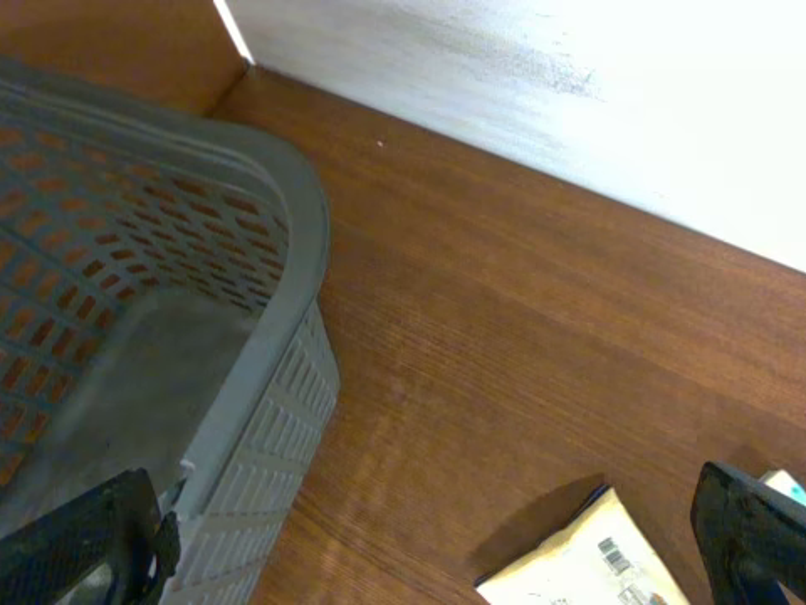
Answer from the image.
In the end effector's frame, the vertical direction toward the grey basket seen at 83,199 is down.
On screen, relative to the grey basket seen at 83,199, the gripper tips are lower.
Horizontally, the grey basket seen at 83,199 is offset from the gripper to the left.
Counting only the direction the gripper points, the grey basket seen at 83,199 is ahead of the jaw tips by 33 cm.
